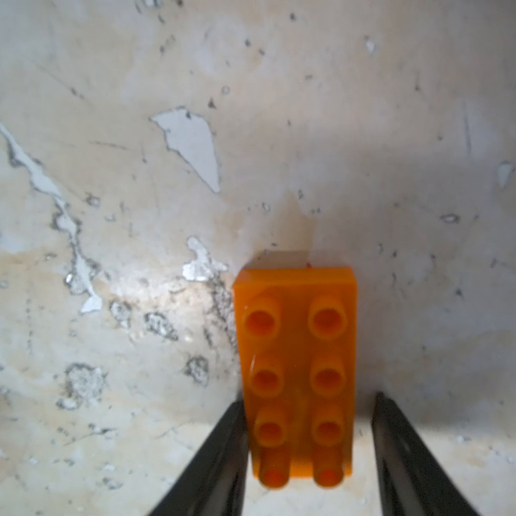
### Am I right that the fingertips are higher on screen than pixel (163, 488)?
Yes.

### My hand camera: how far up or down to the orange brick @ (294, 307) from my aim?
4.4 centimetres up in the tool frame.

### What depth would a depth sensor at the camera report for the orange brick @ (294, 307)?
7.2 centimetres.

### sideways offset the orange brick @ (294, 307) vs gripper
0.2 centimetres to the left, more or less.

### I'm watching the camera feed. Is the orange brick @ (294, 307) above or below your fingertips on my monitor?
In the photo, the orange brick @ (294, 307) is above the fingertips.

